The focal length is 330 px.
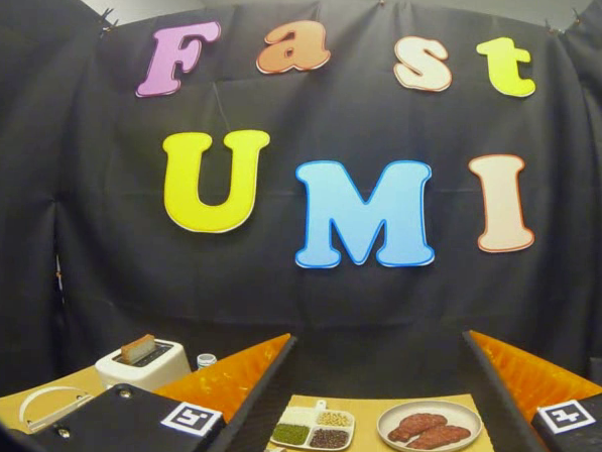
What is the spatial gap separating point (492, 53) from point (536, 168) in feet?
1.393

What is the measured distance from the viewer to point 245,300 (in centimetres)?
80.6

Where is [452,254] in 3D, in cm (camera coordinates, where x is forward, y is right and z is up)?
(74.0, 36.3, -8.5)

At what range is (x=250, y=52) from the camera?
80.1 cm

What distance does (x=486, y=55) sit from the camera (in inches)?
28.64

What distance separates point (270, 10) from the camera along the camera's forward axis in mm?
798

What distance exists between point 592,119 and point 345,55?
2.459 ft

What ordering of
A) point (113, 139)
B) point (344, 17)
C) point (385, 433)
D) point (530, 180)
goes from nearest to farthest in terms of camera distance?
point (385, 433) → point (530, 180) → point (344, 17) → point (113, 139)

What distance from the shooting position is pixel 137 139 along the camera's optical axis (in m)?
0.834

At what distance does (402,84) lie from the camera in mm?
758

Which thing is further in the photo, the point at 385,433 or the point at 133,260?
the point at 133,260

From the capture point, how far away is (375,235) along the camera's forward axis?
76.8 centimetres

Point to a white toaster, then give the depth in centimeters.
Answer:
(147,367), 49.8 centimeters

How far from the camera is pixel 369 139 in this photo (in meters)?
0.768

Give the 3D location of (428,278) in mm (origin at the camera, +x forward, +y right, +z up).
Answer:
(749, 301, -152)

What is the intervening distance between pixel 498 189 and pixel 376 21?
0.655 meters

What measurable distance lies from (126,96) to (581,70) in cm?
141.0
